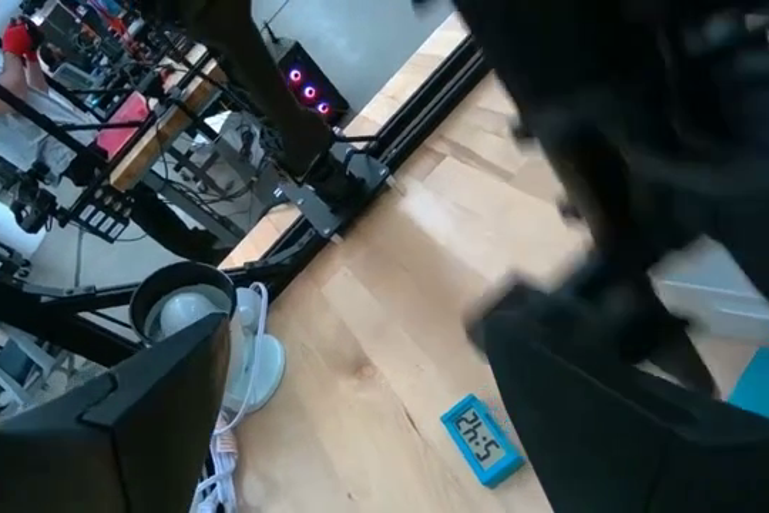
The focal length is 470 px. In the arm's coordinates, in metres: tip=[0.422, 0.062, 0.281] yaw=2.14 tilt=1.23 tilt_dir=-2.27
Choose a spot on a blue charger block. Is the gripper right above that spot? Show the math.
Blue charger block: at (755, 396)
Going straight down, the gripper lands: below the image
Gap right in the image ≈ 0.081 m
Gap up in the image ≈ 0.064 m
Image right, in the arm's axes = (cos(yaw), sin(yaw)) = (cos(2.14), sin(2.14)) = (-0.539, 0.842)
Image up, in the arm's axes = (-sin(yaw), cos(yaw)) = (-0.842, -0.539)
Move = gap right · image right + gap up · image up = 0.081 · (-0.539, 0.842) + 0.064 · (-0.842, -0.539) = (-0.098, 0.034) m
Target = tip + move = (0.422, 0.062) + (-0.098, 0.034) = (0.324, 0.096) m
Distance to move = √((-0.098)² + 0.034²) = 0.104 m
Lined up (within 0.02 m)? 0.104 ≥ 0.02, so no
